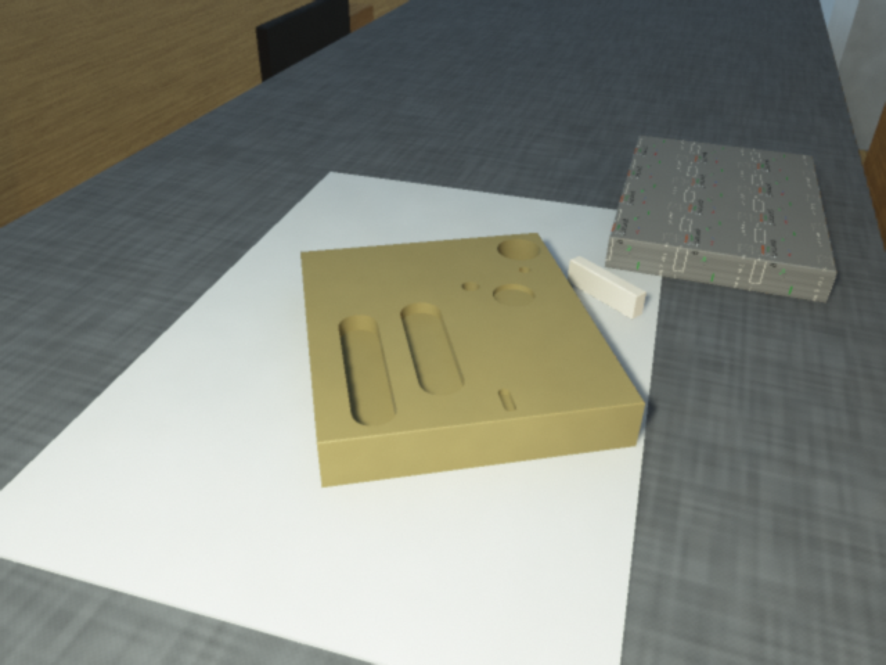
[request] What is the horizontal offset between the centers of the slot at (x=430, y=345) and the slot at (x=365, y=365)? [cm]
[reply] 3.8
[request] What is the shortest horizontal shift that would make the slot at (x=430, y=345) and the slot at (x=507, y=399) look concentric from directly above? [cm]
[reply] 6.0
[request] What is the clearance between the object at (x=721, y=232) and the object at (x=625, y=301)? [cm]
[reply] 2.6
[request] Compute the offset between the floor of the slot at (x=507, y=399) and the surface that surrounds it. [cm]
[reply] 0.4
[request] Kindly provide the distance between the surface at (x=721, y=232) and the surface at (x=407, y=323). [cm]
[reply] 24.5
